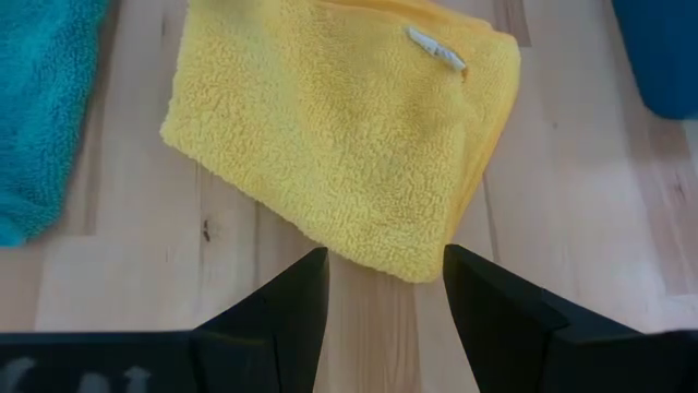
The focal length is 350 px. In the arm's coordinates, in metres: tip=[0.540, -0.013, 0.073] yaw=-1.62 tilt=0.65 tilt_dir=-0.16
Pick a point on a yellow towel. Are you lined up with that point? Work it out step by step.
Yellow towel: pixel (321, 114)
Where the gripper would land if lowered straight down: (361, 279)
Offset right in the picture ≈ -0.023 m
Offset up in the picture ≈ 0.079 m
Picture right, in the arm's axes = (cos(yaw), sin(yaw)) = (cos(-1.62), sin(-1.62)) = (-0.049, -0.999)
Picture up, in the arm's axes = (-sin(yaw), cos(yaw)) = (0.999, -0.049)
Move = offset right * picture right + offset up * picture up = -0.023 * (-0.049, -0.999) + 0.079 * (0.999, -0.049) = (0.080, 0.019) m
Goal = tip + move = (0.540, -0.013) + (0.080, 0.019) = (0.620, 0.006) m
Length of the move = sqrt(0.080^2 + 0.019^2) = 0.082 m
Lined up (within 0.02 m)? 0.082 >= 0.02, so no
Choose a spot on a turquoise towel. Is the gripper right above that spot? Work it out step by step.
Turquoise towel: pixel (49, 27)
Where the gripper would land if lowered straight down: (361, 279)
Offset right in the picture ≈ -0.161 m
Offset up in the picture ≈ 0.121 m
Picture right, in the arm's axes = (cos(yaw), sin(yaw)) = (cos(-1.62), sin(-1.62)) = (-0.049, -0.999)
Picture up, in the arm's axes = (-sin(yaw), cos(yaw)) = (0.999, -0.049)
Move = offset right * picture right + offset up * picture up = -0.161 * (-0.049, -0.999) + 0.121 * (0.999, -0.049) = (0.129, 0.155) m
Goal = tip + move = (0.540, -0.013) + (0.129, 0.155) = (0.669, 0.142) m
Length of the move = sqrt(0.129^2 + 0.155^2) = 0.202 m
Lined up (within 0.02 m)? 0.202 >= 0.02, so no
